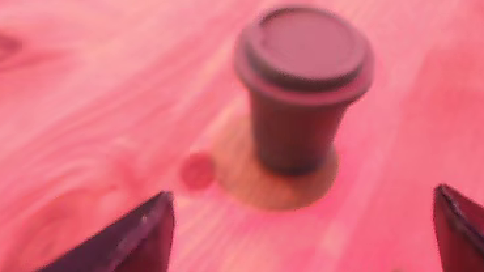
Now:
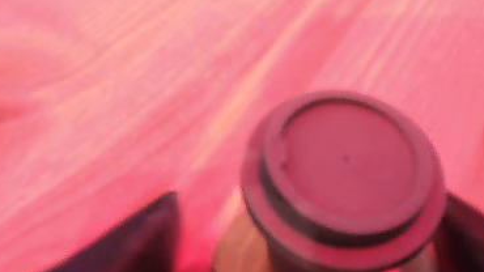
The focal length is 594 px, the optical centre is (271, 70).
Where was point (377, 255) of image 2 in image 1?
[327, 97]
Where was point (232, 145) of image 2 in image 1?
[223, 77]
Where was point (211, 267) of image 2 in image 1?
[209, 153]
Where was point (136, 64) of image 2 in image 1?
[146, 25]
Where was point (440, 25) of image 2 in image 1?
out of view
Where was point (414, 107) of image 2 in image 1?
hidden
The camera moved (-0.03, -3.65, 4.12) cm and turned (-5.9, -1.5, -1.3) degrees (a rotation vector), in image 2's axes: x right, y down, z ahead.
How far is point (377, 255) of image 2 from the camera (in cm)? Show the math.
Match in image 1: (327, 97)
Lens distortion: small
With the camera's turn undone = (327, 97) rotated by (5.9, 1.5, 1.3) degrees = (343, 37)
Disparity in y = 37 - 255 = -218 px
Pixels from centre = 37 - 70 = -33 px
Depth = (focal length * move down - pixels from centre * move ahead) / disparity = (594 * (-3.65) - (-33) * 4.12) / (-218) = (-2168.1 - (-135.96)) / (-218) = -2032.14 / (-218) = 9.3 cm
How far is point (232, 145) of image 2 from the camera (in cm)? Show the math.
Match in image 1: (223, 77)
Lens distortion: small
With the camera's turn undone = (223, 77) rotated by (5.9, 1.5, 1.3) degrees = (239, 15)
Disparity in y = 15 - 145 = -130 px
Pixels from centre = 15 - 70 = -55 px
Depth = (focal length * move down - pixels from centre * move ahead) / disparity = (594 * (-3.65) - (-55) * 4.12) / (-130) = (-2168.1 - (-226.6)) / (-130) = -1941.5 / (-130) = 14.9 cm
